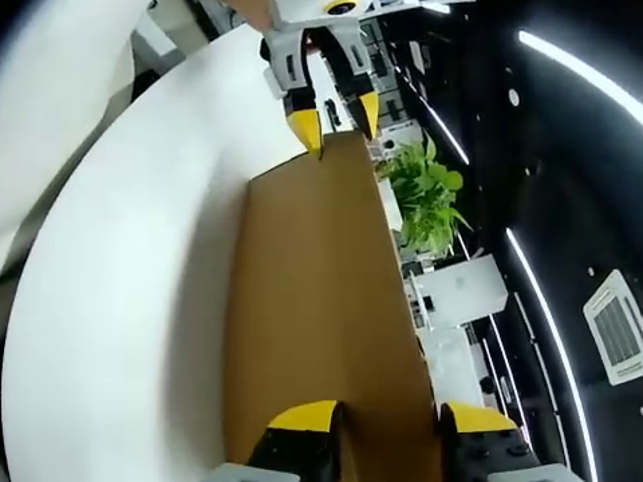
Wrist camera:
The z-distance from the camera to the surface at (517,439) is 5 centimeters.
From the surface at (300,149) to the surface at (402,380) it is 46 centimeters.
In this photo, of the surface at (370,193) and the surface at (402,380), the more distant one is the surface at (370,193).
